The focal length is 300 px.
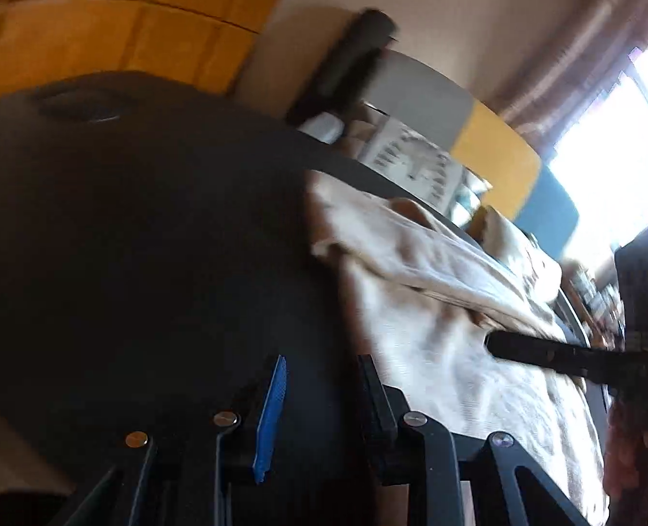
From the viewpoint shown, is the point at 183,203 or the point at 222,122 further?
the point at 222,122

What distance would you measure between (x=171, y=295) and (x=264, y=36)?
1373 mm

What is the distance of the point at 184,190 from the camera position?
253 mm

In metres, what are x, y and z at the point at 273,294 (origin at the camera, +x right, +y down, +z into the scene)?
(-0.037, 0.023, 0.212)

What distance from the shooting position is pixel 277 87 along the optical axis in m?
1.146

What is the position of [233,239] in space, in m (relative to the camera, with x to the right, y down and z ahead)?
(-0.074, -0.020, 0.236)

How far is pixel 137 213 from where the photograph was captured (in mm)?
205

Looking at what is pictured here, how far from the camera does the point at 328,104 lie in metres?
0.974

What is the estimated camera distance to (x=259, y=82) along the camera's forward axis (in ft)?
3.762

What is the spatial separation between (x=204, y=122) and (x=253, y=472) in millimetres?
458

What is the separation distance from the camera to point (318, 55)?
1050 mm

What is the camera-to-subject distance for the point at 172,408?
0.122 metres

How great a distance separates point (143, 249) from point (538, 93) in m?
1.419

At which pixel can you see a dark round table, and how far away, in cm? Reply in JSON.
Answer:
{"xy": [132, 235], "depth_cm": 18.8}

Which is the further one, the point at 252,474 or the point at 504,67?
the point at 504,67

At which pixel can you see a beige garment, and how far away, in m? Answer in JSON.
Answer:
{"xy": [445, 312], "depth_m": 0.251}

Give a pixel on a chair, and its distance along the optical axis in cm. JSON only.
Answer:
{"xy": [422, 85], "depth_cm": 87.7}

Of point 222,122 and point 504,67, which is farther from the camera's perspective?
point 504,67

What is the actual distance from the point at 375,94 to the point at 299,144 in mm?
606

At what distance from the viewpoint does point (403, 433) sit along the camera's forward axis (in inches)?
2.89

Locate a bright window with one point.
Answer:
[625, 139]
